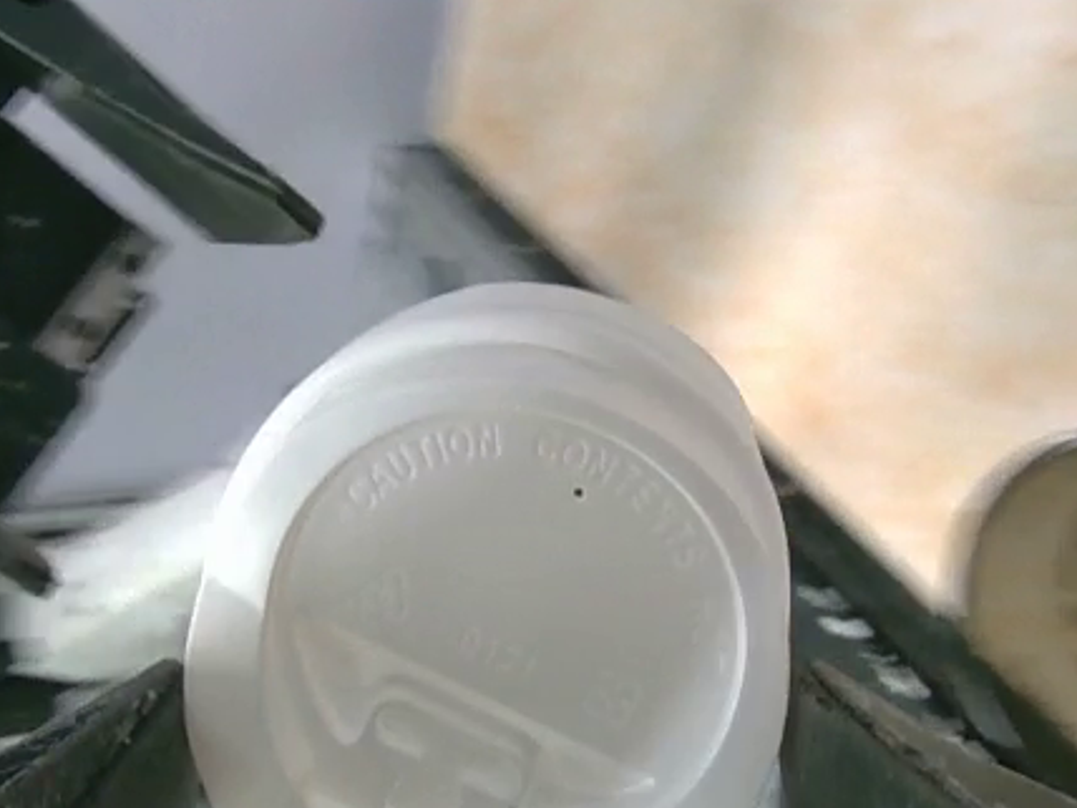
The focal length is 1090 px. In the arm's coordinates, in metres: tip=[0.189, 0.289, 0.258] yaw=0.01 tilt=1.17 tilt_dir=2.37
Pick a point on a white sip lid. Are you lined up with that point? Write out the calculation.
White sip lid: at (484, 650)
Spot straight below the gripper: (490, 683)
Error right in the image ≈ 0.012 m
Error up in the image ≈ 0.009 m
Image right, in the arm's axes = (cos(yaw), sin(yaw)) = (cos(0.01), sin(0.01)) = (1.000, 0.010)
Image up, in the arm's axes = (-sin(yaw), cos(yaw)) = (-0.010, 1.000)
Move = error right × image right + error up × image up = 0.012 × (1.000, 0.010) + 0.009 × (-0.010, 1.000) = (0.012, 0.009) m
Target = tip + move = (0.189, 0.289) + (0.012, 0.009) = (0.201, 0.298) m
Distance to move = √(0.012² + 0.009²) = 0.015 m
Lined up (within 0.02 m)? 0.015 < 0.02, so yes
